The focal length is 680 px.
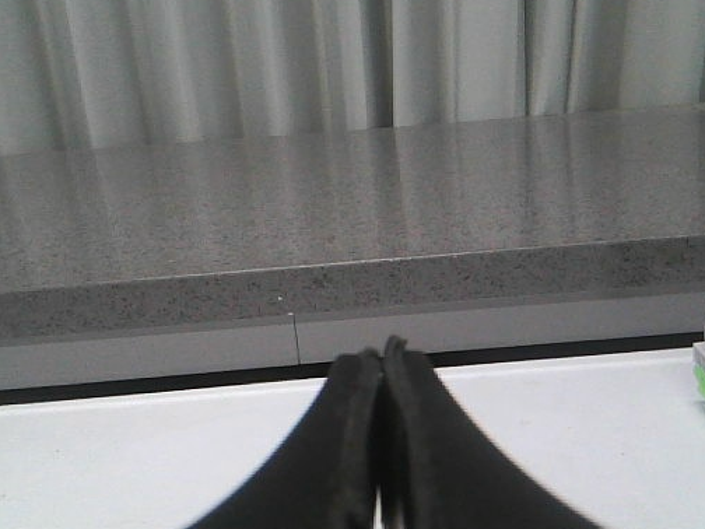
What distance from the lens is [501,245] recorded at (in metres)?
0.520

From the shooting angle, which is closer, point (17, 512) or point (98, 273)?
point (17, 512)

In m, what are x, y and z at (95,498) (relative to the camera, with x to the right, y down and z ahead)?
(-0.158, 0.144, 0.439)

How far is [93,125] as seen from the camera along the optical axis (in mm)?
1114

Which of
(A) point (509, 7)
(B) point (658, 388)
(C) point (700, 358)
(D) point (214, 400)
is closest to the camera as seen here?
(C) point (700, 358)

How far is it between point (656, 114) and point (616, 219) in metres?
0.544

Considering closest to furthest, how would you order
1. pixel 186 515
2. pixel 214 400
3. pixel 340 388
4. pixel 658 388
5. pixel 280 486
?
pixel 280 486 → pixel 340 388 → pixel 186 515 → pixel 658 388 → pixel 214 400

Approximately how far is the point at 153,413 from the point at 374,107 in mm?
708

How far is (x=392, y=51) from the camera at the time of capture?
1.068 metres

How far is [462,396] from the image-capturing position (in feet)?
1.665

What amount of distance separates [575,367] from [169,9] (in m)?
0.819

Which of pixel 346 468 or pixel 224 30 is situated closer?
pixel 346 468

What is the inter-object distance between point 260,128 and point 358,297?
0.669 metres

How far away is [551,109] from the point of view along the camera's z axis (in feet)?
3.576

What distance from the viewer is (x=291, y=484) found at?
78mm

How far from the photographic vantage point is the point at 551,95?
1082 millimetres

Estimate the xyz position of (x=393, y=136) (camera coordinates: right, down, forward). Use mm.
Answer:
(62, -193, 1026)

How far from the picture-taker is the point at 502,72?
41.91 inches

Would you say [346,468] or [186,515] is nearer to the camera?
[346,468]

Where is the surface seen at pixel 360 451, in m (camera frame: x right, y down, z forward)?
(0.001, 0.024, 0.088)

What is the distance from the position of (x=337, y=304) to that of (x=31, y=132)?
0.827m

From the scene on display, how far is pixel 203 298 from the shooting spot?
52.8 centimetres

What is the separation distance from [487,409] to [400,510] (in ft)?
1.358
